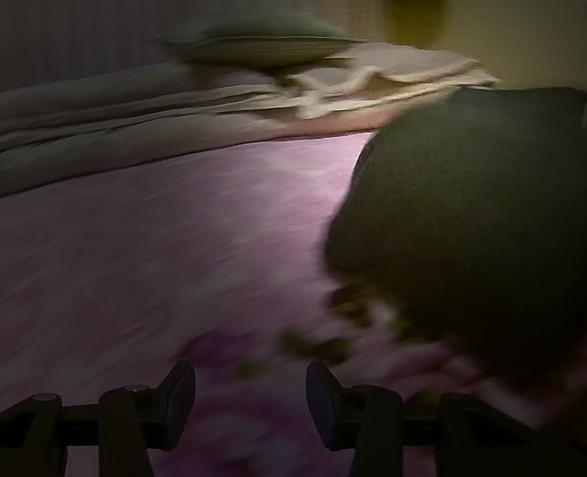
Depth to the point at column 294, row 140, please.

903 millimeters or so.

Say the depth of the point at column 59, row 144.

710 millimeters.

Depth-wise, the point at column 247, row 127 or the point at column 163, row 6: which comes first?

The nearer one is the point at column 247, row 127.

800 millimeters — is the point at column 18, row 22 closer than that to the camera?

No

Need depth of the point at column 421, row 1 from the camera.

The point at column 421, row 1 sits about 2091 millimeters away.

